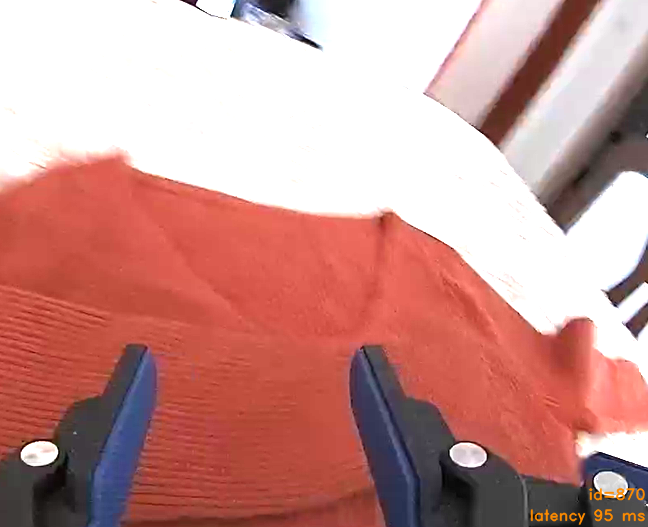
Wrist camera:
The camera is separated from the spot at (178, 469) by 0.152 m.
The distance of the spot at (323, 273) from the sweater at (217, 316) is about 0.073 m.
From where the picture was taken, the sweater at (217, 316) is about 0.201 m away.
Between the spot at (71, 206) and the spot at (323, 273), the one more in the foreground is the spot at (71, 206).
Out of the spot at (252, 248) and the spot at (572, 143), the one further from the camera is the spot at (572, 143).
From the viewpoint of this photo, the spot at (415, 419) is 0.093 m away.
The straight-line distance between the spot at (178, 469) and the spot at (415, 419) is 0.096 m.
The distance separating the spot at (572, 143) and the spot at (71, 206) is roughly 2.930 m.
